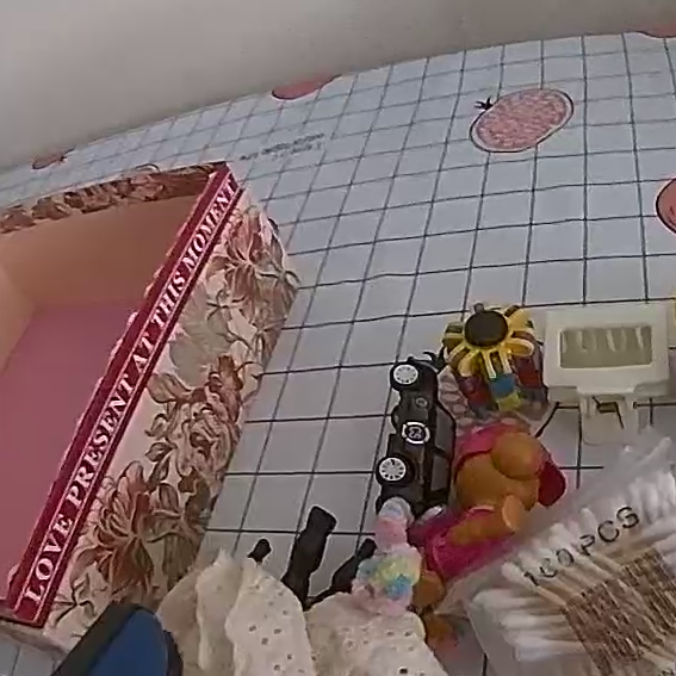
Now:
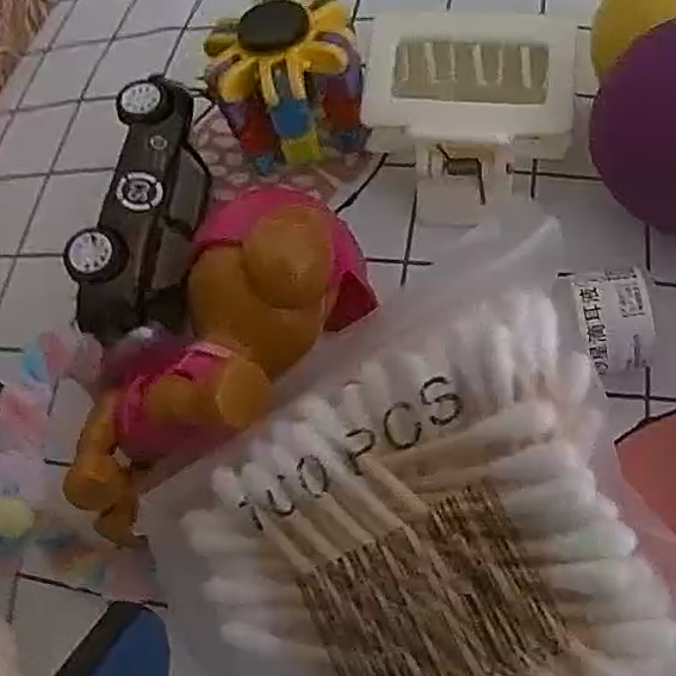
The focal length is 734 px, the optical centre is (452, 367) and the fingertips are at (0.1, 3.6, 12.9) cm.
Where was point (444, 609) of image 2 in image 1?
[638, 611]
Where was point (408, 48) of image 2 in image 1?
[567, 335]
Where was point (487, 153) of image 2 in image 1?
[621, 398]
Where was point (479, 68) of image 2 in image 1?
[611, 343]
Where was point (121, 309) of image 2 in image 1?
[413, 503]
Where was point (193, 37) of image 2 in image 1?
[416, 323]
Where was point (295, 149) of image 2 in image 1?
[504, 403]
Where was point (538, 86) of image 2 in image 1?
[647, 351]
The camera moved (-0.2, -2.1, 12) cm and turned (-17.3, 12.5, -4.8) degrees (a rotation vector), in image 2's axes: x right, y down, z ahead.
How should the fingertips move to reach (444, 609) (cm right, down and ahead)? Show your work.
Same point in image 1: (638, 611)
Lens distortion: too large to triangulate
Depth by eye ≈ 11.3 cm
Right of the camera ≈ -0.1 cm
Down from the camera ≈ 3.9 cm
From the fingertips = (right, down, depth) - fingertips = (-0.1, 3.9, 11.3) - (0.1, 3.6, 12.9) = (-0.2, 0.3, -1.6) cm
Between the fingers? yes
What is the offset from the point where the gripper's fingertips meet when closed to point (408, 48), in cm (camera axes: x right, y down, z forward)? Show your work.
Same point in image 1: (567, 335)
Lens distortion: too large to triangulate
Depth by eye ≈ 19.3 cm
Right of the camera ≈ -1.3 cm
Down from the camera ≈ -9.0 cm
From the fingertips = (right, down, depth) - fingertips = (-1.3, -9.0, 19.3) - (0.1, 3.6, 12.9) = (-1.4, -12.6, 6.4) cm
Between the fingers? no
